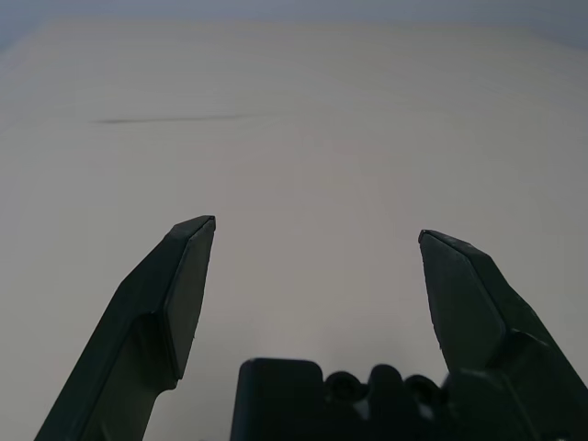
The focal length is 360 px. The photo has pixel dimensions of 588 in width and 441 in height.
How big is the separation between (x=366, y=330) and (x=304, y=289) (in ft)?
0.14

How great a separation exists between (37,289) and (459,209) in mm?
294

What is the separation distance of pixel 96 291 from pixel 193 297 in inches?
5.76

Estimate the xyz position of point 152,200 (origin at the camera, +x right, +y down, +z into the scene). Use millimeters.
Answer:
(-112, -17, 288)

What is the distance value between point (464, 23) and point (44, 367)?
0.93 meters

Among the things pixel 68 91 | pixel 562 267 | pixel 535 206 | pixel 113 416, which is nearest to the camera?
pixel 113 416

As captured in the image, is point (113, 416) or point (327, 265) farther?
point (327, 265)

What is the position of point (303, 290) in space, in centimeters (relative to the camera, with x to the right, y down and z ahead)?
(0.6, 4.1, 21.7)

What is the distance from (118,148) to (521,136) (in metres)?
0.42

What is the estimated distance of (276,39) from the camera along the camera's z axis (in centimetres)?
68.7

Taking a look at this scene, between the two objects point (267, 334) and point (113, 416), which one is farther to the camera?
point (267, 334)

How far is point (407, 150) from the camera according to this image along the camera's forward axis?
35.6 centimetres

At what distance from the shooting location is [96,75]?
527 mm

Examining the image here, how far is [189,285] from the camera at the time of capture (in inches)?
3.76

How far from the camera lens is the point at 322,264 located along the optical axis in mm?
234

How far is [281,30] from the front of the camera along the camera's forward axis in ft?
2.42

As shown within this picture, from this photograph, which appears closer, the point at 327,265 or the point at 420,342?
the point at 420,342

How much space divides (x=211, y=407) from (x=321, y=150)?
0.26 metres

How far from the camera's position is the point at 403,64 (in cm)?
57.3

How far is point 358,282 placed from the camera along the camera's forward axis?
222 mm

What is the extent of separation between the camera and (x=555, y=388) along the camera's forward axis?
0.07m

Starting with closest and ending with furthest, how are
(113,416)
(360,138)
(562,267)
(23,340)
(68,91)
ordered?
1. (113,416)
2. (23,340)
3. (562,267)
4. (360,138)
5. (68,91)

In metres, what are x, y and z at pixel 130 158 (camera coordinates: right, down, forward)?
(-0.155, -0.060, 0.343)
